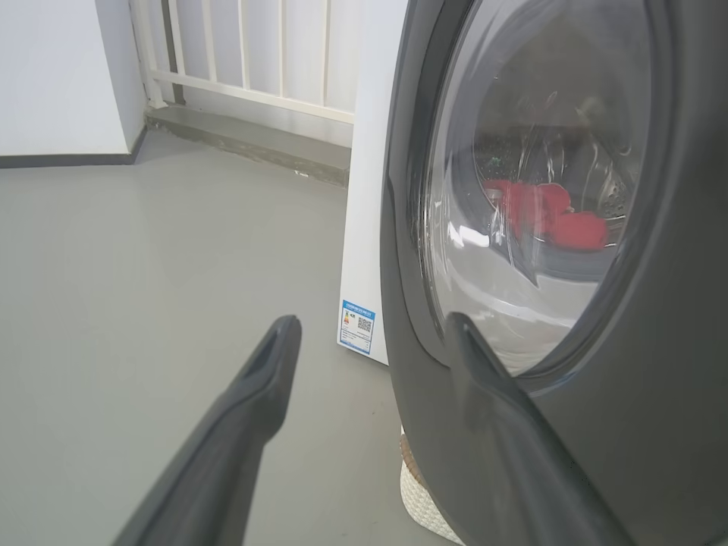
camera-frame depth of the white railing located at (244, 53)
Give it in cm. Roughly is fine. About 119 centimeters.
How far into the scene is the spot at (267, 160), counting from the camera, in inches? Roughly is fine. About 50 inches.
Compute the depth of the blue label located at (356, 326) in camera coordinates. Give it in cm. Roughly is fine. About 67 centimeters.
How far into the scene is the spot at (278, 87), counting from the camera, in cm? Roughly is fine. About 122 centimeters.
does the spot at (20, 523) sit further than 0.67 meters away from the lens No.
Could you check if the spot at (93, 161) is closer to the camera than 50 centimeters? No.
